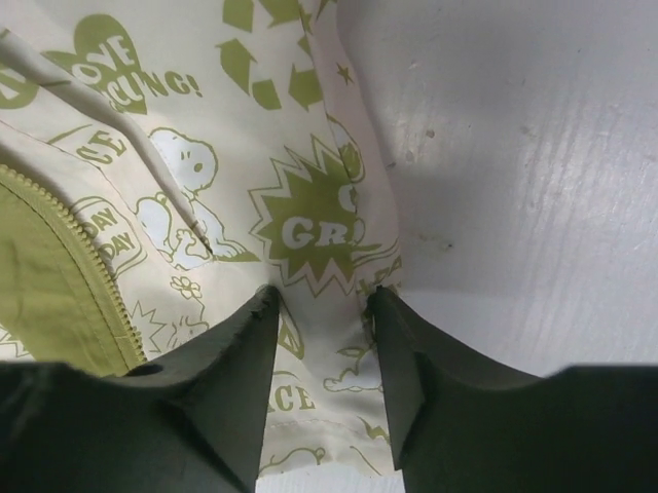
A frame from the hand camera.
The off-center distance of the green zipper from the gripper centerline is 97mm to the left.
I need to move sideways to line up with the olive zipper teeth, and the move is 104mm to the left.
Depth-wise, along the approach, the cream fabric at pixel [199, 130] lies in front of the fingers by 24mm.
